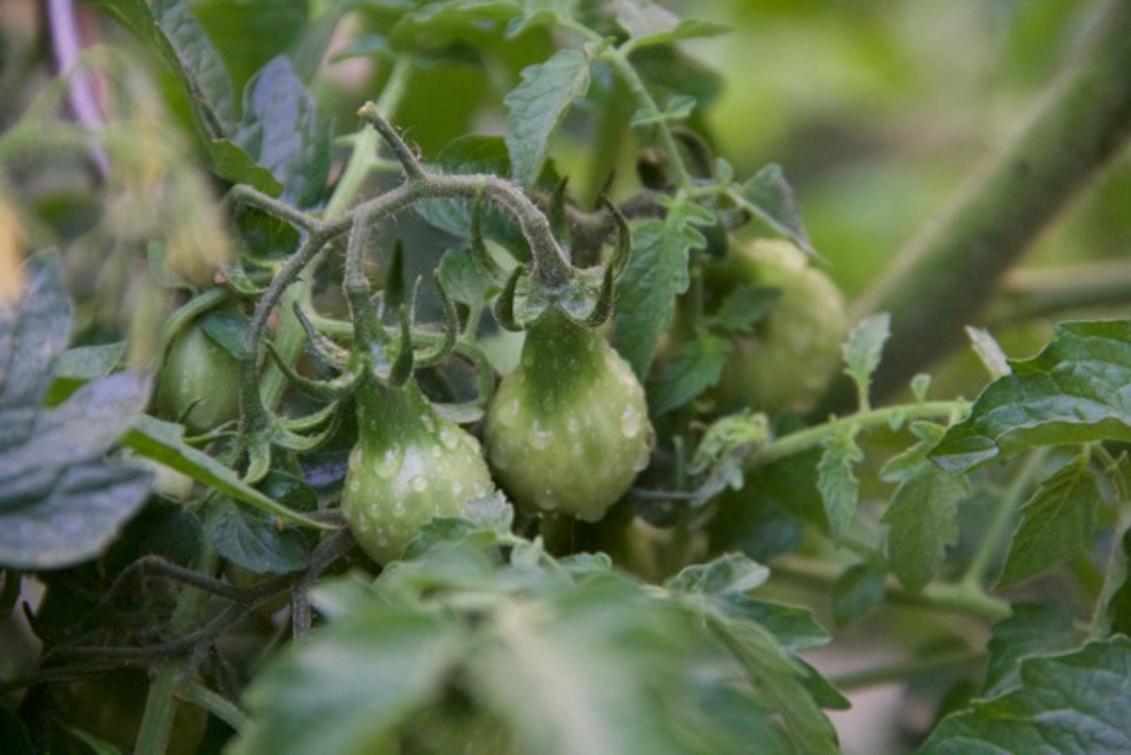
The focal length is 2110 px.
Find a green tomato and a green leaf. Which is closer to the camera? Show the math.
Green tomato: pixel (568, 423), depth ≈ 42.4 cm
Green leaf: pixel (204, 467), depth ≈ 36.5 cm
Compare the depths: 36.5 < 42.4
Closer to the camera: green leaf
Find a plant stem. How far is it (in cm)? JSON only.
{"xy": [850, 423], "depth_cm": 45.5}
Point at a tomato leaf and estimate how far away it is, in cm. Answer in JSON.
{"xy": [652, 285], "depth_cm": 44.3}
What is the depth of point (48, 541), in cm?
35.3
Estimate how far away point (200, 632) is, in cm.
41.1
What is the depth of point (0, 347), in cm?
36.8
